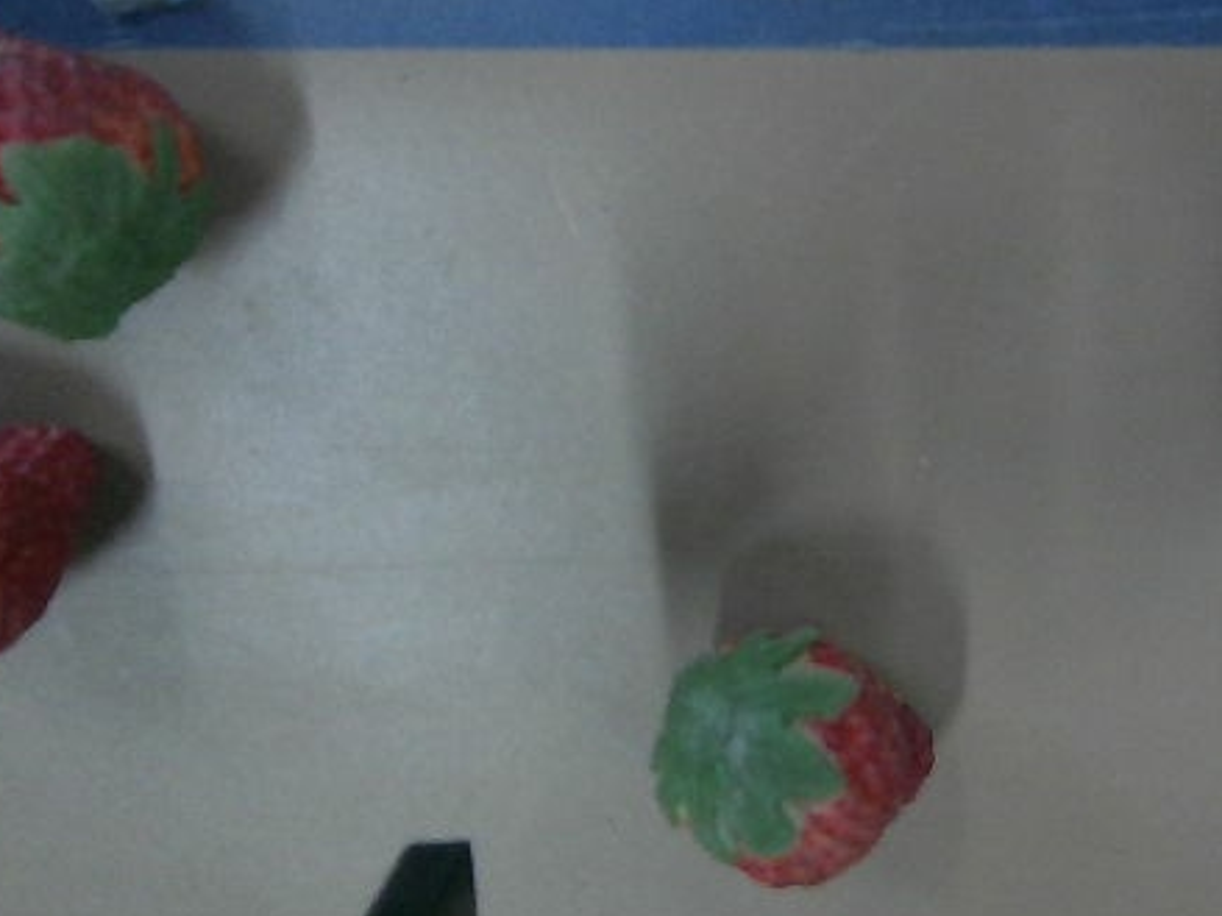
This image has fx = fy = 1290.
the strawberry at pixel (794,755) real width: 1.2 inches
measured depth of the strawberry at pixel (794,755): 6.0 inches
